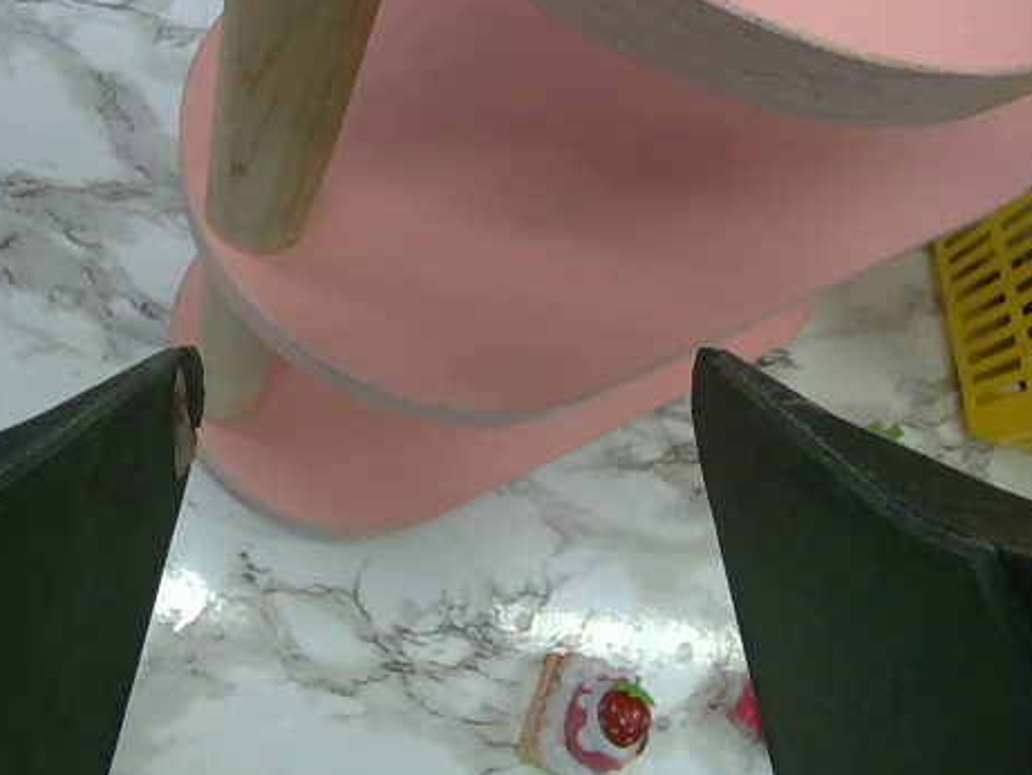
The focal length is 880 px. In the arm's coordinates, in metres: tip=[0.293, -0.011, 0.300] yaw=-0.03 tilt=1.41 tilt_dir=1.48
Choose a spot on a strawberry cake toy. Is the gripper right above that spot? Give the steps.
Strawberry cake toy: at (592, 713)
Where the gripper would land: (264, 610)
Gap right in the picture ≈ 0.130 m
Gap up in the picture ≈ -0.042 m
Picture right, in the arm's axes = (cos(yaw), sin(yaw)) = (cos(-0.03), sin(-0.03)) = (1.000, -0.030)
Picture up, in the arm's axes = (-sin(yaw), cos(yaw)) = (0.030, 1.000)
Move = gap right × picture right + gap up × picture up = 0.130 × (1.000, -0.030) + (-0.042) × (0.030, 1.000) = (0.129, -0.046) m
Goal = tip + move = (0.293, -0.011) + (0.129, -0.046) = (0.422, -0.057) m
Length of the move = √(0.129² + (-0.046)²) = 0.137 m
Lined up (within 0.02 m)? 0.137 ≥ 0.02, so no
